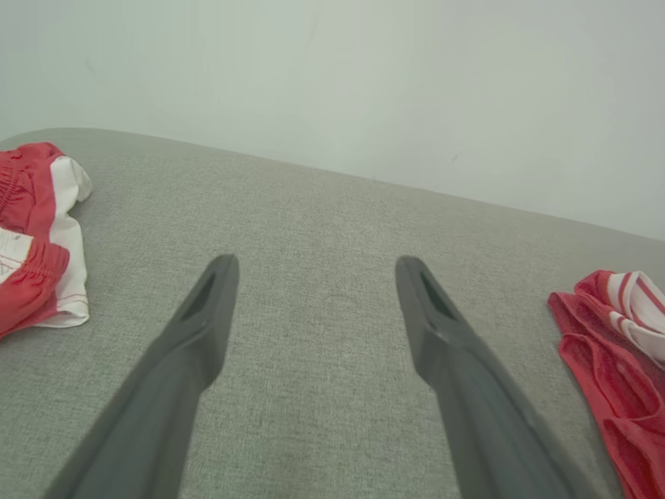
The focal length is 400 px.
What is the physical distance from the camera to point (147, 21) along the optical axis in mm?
502

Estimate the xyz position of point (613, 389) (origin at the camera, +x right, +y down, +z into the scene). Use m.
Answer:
(0.162, 0.081, 0.241)

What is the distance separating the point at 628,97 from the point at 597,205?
183 millimetres

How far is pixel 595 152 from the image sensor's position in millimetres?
641

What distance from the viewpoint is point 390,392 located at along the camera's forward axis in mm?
215

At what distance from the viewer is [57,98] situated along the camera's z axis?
1.807 feet

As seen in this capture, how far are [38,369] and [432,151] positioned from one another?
58.1 cm

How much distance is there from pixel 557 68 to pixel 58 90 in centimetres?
73.8

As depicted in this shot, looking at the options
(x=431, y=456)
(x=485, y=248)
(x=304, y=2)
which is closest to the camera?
(x=431, y=456)

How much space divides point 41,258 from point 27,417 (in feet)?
0.240

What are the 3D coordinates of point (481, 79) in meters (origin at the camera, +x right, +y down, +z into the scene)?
(0.213, -0.245, 0.570)

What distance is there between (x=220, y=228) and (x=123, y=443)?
24.3 cm

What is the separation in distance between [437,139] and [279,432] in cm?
53.7

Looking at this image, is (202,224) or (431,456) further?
(202,224)

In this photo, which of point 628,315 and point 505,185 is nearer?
point 628,315

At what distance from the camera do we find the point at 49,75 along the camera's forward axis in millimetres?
532

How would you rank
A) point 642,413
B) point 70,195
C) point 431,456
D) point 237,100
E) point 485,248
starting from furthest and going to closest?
point 237,100 > point 485,248 > point 70,195 > point 642,413 > point 431,456

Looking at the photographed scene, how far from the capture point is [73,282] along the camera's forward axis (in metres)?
0.204

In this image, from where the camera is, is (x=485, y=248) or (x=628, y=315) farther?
(x=485, y=248)

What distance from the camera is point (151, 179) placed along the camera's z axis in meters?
0.337

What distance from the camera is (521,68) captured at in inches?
22.18

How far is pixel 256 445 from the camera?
180mm

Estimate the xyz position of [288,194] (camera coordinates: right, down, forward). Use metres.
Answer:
(-0.042, -0.052, 0.363)
